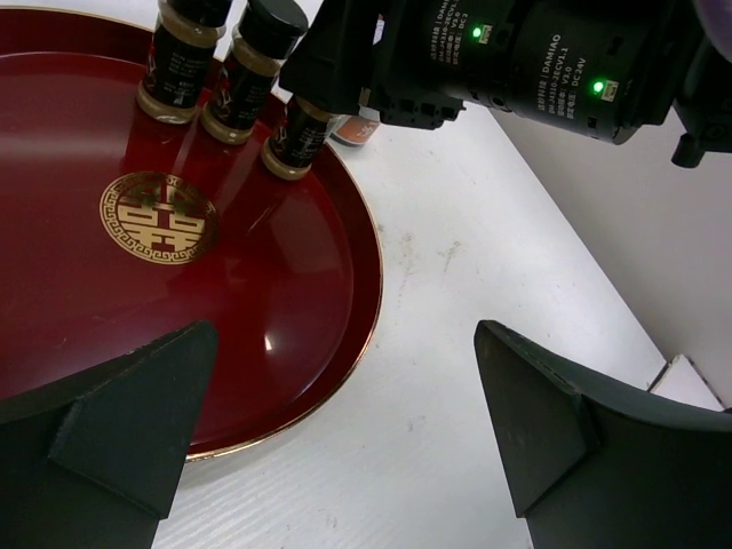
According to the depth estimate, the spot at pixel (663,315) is 0.62 m from the camera.
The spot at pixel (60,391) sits 0.09 m from the camera.
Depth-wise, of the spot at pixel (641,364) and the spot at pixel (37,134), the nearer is the spot at pixel (37,134).
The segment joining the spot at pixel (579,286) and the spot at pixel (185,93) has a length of 0.49 m.
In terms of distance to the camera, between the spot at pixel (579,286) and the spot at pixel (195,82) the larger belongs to the spot at pixel (579,286).
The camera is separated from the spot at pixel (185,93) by 0.30 m.
